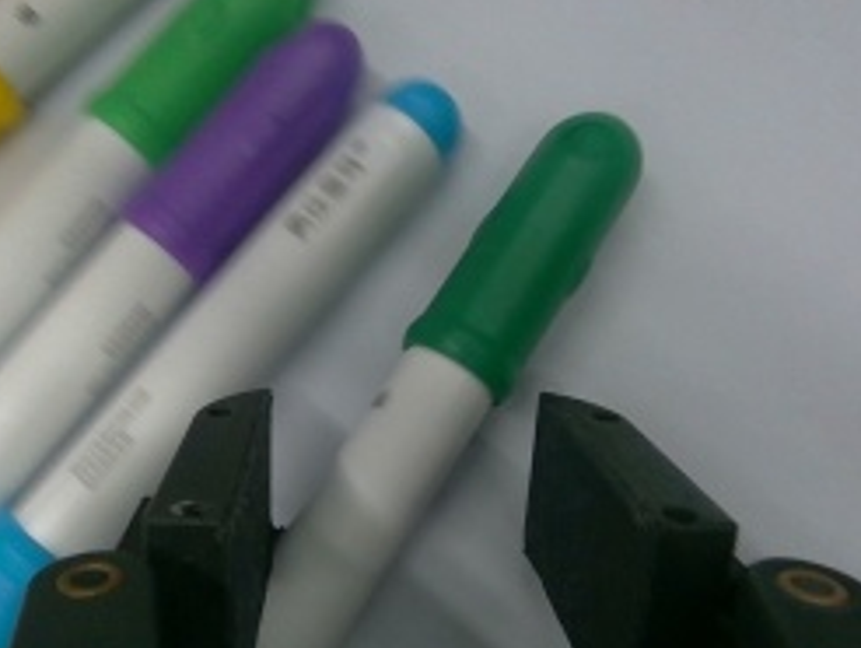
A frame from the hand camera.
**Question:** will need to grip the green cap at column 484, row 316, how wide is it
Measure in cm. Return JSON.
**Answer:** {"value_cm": 1.7}

